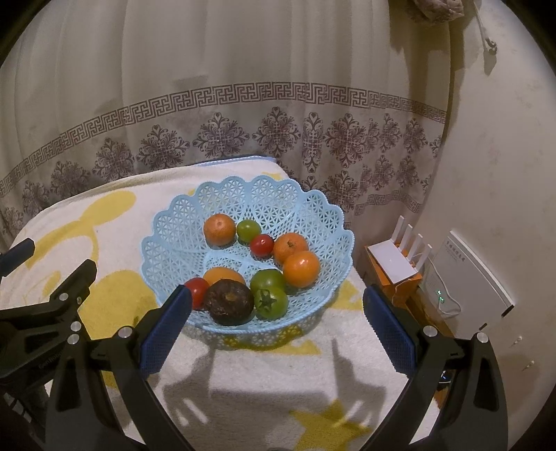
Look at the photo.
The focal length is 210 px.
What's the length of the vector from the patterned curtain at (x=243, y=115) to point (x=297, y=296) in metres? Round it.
about 0.45 m
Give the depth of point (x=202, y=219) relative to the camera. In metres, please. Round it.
about 0.27 m
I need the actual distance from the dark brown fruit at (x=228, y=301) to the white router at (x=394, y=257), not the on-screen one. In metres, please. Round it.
about 0.89 m
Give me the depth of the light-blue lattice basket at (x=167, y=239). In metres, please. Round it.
about 0.22 m
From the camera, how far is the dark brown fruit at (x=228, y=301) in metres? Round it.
about 0.15 m
